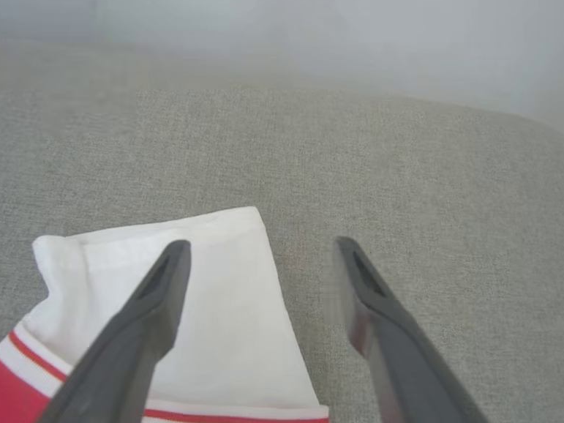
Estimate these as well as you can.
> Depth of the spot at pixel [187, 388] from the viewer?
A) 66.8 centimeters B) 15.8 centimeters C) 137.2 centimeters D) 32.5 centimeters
B
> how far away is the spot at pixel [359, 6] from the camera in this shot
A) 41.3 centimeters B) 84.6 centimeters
A
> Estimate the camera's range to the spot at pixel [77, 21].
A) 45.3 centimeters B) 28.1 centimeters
A
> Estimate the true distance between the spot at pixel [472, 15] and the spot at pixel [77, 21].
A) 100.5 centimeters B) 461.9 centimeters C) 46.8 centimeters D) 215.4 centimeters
C
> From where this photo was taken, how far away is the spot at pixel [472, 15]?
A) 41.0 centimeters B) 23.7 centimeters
A
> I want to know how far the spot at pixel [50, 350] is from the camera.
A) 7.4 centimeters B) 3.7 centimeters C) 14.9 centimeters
C
